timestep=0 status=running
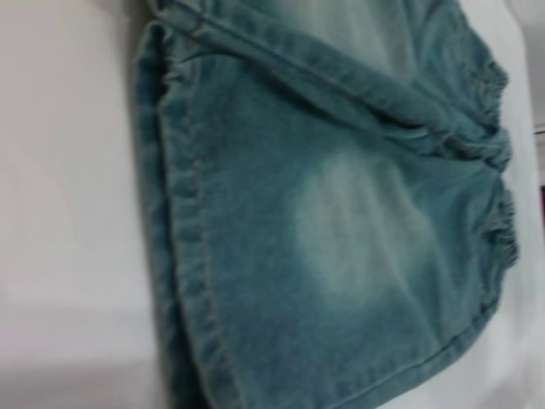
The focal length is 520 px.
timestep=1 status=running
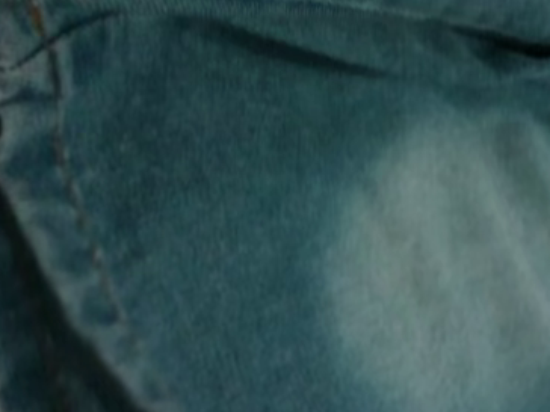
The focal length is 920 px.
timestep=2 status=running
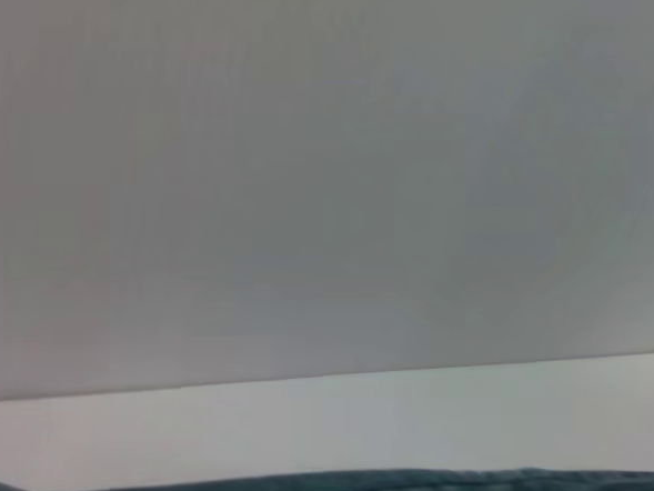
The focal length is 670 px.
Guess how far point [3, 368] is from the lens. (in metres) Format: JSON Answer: {"value_m": 0.301}
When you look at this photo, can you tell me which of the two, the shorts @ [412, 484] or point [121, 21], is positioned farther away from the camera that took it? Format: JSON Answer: {"value": "shorts @ [412, 484]"}
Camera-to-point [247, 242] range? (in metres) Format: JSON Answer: {"value_m": 0.326}
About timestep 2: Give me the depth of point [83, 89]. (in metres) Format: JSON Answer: {"value_m": 0.255}
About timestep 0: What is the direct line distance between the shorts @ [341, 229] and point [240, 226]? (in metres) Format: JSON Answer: {"value_m": 0.089}
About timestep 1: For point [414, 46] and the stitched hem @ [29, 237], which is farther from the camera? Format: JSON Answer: {"value": "point [414, 46]"}
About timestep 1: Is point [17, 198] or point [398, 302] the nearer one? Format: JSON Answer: {"value": "point [17, 198]"}
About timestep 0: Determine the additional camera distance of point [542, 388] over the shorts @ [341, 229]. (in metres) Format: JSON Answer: {"value_m": 0.390}
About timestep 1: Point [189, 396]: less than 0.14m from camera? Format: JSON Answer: {"value": false}
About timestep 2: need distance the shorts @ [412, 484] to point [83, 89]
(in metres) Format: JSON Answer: {"value_m": 0.239}
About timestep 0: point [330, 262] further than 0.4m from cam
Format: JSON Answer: {"value": false}
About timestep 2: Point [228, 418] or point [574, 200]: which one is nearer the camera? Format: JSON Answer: {"value": "point [228, 418]"}
